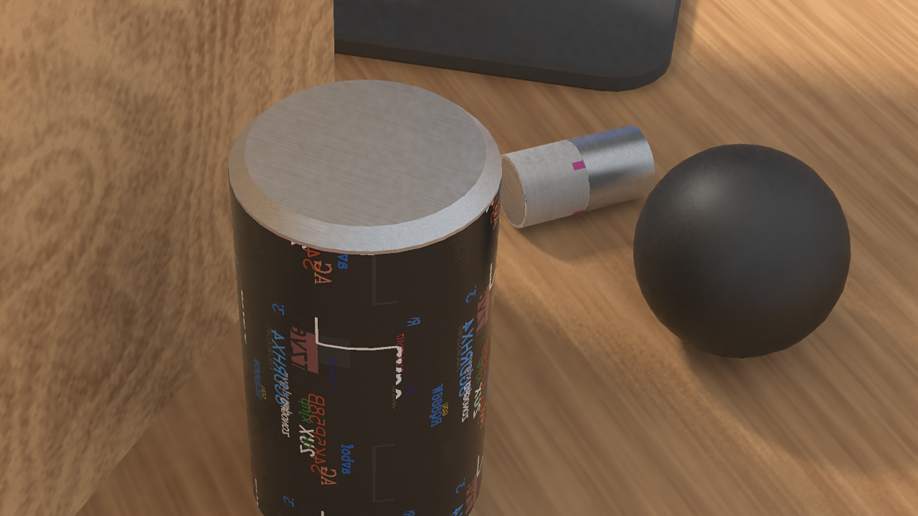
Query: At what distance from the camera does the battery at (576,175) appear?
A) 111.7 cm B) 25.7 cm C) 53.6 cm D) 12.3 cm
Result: C)
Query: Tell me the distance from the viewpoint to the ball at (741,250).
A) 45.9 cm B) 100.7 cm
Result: A)
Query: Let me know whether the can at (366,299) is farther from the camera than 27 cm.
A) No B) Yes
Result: B)
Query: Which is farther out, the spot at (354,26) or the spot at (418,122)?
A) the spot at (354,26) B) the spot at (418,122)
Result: A)
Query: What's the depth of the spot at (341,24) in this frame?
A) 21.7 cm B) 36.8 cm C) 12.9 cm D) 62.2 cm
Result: D)
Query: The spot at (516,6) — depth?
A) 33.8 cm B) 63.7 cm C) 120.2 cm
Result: B)
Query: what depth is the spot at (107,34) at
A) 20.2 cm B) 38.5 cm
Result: B)
